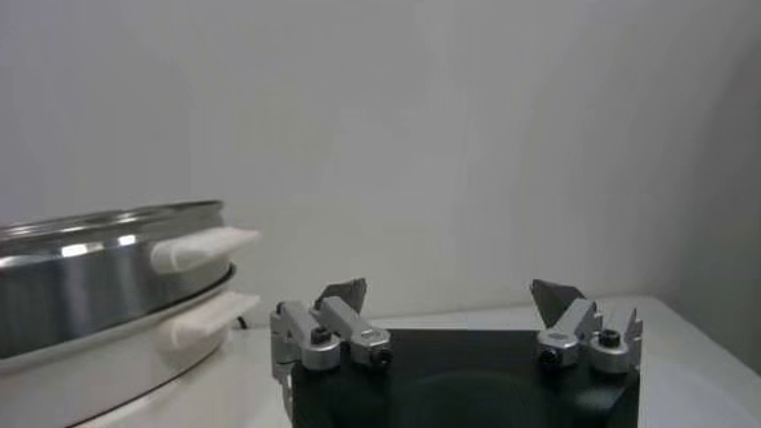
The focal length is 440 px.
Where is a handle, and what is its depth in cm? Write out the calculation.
Position in the image: (181, 254)
Edges: (151, 262), (259, 234)
Apparent size = sqrt((259 - 151)^2 + (262 - 234)^2) = 112 px
True size: about 8.5 cm
Depth = focal length * true size / apparent size = 440 * 8.5 / 112 = 33.4 cm
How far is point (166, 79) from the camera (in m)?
0.66
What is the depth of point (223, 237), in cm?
35.7
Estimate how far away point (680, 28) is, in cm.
60.2
